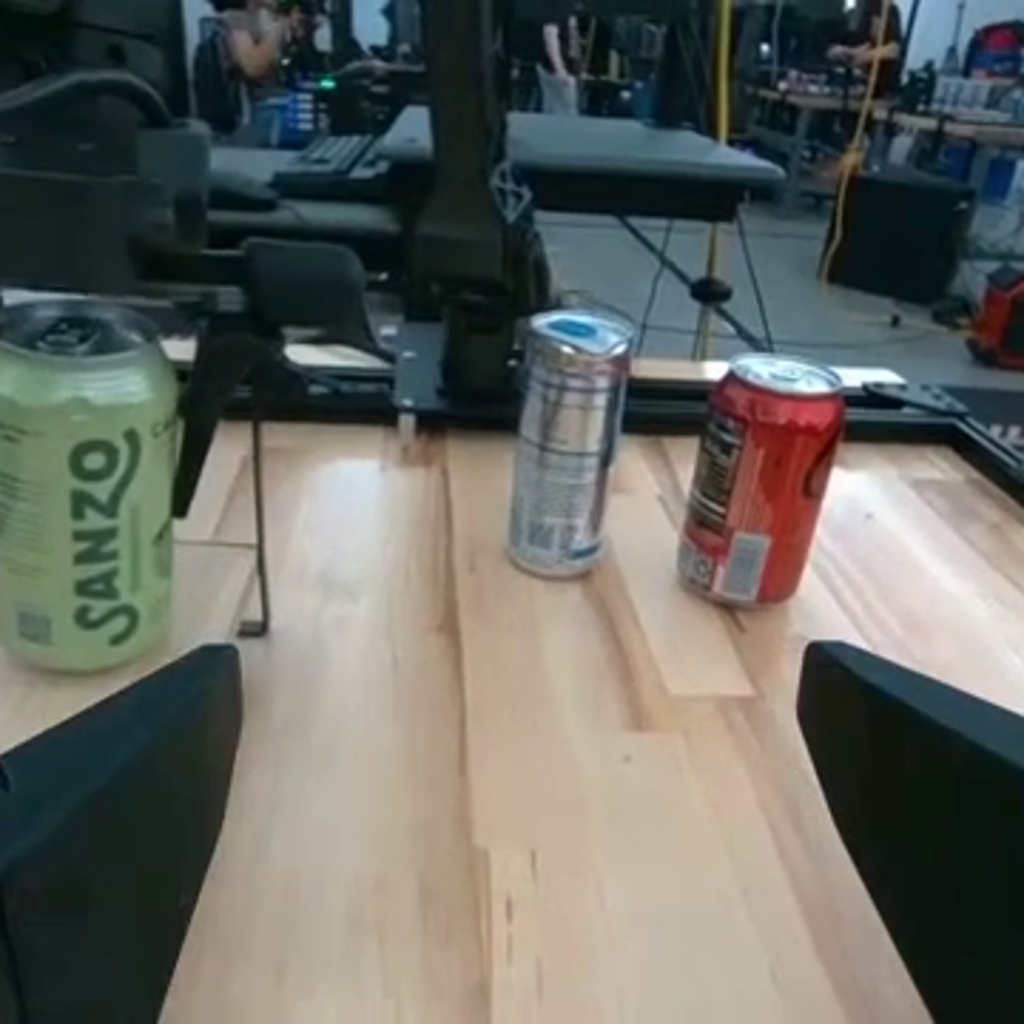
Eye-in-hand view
<question>If a box is put right beside the silver can near (576, 345) on its right-hand side in the picture, is it horizontally closer to the green can near (75, 388) than the silver can near (576, 345) is?</question>
<answer>no</answer>
<question>Judging sizes from this photo as if everything were the same distance away, would you underestimate or overestimate the size of the green can near (75, 388) relative to the silver can near (576, 345)?</question>
<answer>overestimate</answer>
<question>Suppose you list the objects from nearest to farthest relative to the camera. Is the green can near (75, 388) listed later than the silver can near (576, 345)?</question>
<answer>no</answer>
<question>To keep the silver can near (576, 345) from colliding with the red can near (777, 396), which sideways direction in the image should it not be moved, right or left?</question>
<answer>right</answer>
